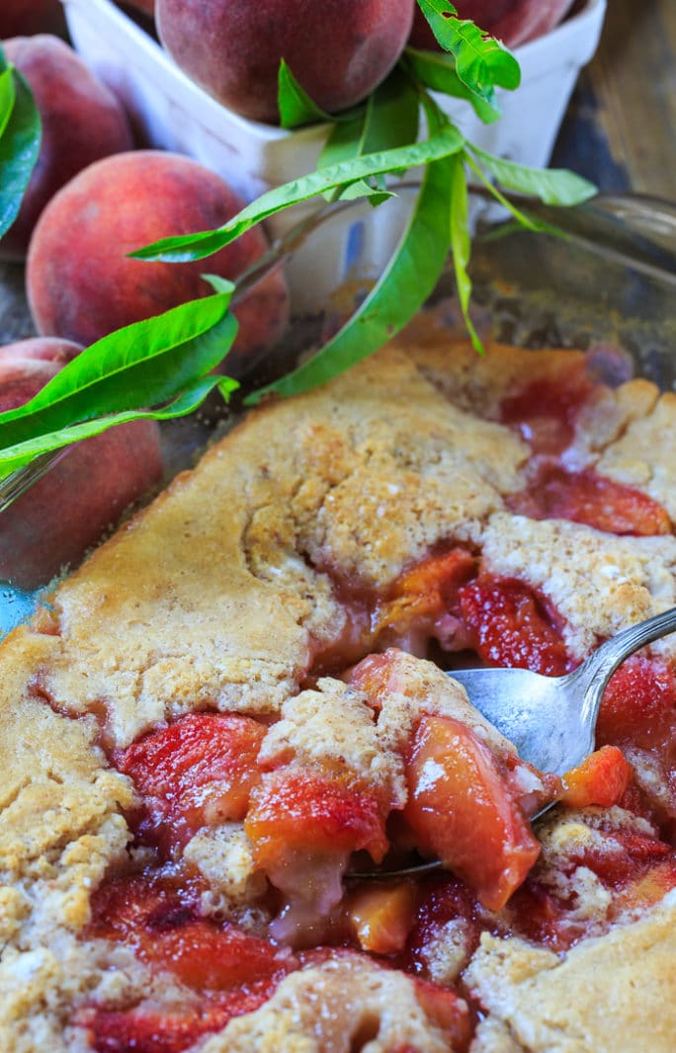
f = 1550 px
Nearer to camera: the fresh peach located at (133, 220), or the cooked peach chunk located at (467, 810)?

The cooked peach chunk is the nearer one.

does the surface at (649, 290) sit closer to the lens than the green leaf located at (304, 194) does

No

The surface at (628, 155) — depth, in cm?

About 57.3 centimeters.

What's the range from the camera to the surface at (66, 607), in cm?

37.8 centimeters.

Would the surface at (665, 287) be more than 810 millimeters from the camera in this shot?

No

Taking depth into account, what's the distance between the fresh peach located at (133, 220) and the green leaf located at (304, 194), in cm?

It comes to 7.9 centimeters.

